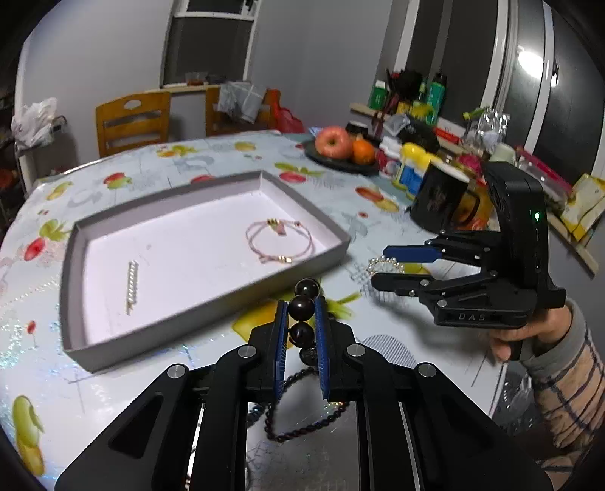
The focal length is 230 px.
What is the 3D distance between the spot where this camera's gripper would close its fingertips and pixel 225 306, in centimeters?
7.5

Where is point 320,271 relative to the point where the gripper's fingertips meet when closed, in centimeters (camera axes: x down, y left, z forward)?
(-1.1, -1.8, 11.6)

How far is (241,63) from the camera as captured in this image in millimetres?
1058

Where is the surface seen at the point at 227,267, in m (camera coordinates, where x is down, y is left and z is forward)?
(0.019, 0.077, 0.229)

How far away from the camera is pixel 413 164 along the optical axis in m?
0.452

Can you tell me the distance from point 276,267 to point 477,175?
40.3cm

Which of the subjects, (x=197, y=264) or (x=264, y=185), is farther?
(x=264, y=185)

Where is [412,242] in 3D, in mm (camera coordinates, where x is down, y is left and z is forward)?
(-11, -171, 336)

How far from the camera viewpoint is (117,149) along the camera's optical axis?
816mm

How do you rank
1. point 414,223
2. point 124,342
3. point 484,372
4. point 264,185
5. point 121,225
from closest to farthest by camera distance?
point 124,342 → point 484,372 → point 121,225 → point 264,185 → point 414,223

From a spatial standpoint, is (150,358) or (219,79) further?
(219,79)

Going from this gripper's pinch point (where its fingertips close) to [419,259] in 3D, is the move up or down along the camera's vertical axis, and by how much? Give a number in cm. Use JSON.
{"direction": "up", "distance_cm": 2.5}

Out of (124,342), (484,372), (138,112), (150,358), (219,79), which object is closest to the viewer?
(124,342)

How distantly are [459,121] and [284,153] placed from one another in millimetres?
788

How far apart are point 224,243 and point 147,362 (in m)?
0.156

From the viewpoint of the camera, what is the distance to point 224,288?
0.209 metres

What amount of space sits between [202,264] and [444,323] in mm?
226

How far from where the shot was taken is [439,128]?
72.6 centimetres

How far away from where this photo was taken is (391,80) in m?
0.827

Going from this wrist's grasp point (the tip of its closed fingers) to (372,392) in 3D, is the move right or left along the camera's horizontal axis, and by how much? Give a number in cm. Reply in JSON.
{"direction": "right", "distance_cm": 2.0}

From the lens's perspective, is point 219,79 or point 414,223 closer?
point 414,223

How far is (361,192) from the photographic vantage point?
43.9 centimetres

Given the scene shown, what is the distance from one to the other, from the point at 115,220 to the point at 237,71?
1.377m

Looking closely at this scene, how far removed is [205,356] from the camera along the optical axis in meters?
0.157

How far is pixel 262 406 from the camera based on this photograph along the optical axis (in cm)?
13.6

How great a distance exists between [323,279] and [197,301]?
129mm

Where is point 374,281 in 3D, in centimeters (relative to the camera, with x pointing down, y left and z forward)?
(2.8, -6.3, 19.6)
